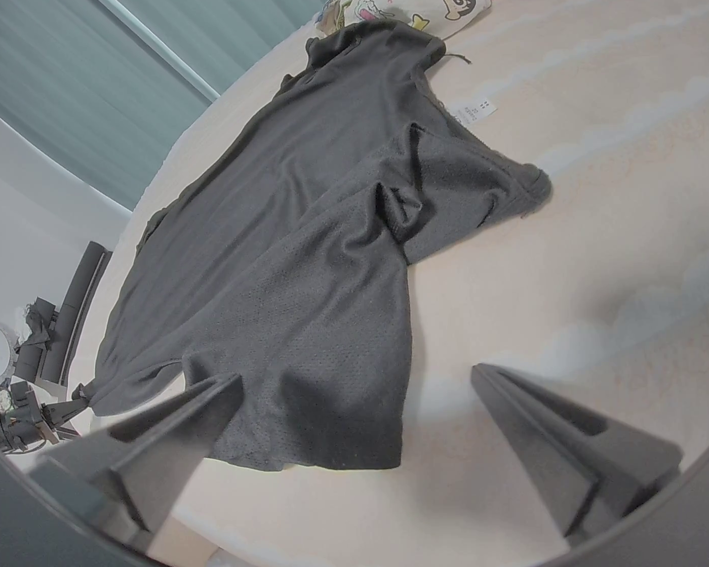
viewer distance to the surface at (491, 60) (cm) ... 13.6
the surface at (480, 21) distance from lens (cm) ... 15.7
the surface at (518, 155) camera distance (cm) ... 10.7
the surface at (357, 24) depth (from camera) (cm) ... 20.6
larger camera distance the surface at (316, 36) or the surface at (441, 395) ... surface at (316, 36)
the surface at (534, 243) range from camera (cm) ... 9.1
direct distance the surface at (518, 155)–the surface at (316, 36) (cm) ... 38.1
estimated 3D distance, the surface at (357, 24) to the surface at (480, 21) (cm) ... 13.4
